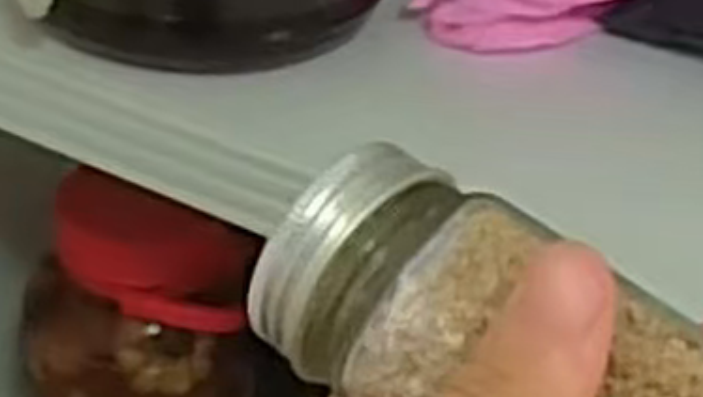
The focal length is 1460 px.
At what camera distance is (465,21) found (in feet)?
2.711

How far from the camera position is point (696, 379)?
215 mm

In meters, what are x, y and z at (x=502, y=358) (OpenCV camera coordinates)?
(0.022, 0.023, 0.209)

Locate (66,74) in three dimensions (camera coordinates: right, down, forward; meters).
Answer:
(-0.160, -0.070, 0.826)

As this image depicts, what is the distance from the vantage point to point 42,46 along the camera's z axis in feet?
2.674

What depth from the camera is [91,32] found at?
805mm

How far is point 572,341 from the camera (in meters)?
0.208

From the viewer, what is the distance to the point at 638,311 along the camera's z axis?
22.3 centimetres

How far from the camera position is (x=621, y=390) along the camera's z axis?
0.218 m

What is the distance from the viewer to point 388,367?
0.753ft

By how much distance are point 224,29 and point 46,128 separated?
14.0 cm

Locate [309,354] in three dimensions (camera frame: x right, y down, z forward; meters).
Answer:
(-0.007, 0.026, 0.246)

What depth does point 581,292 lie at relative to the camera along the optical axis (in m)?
0.209
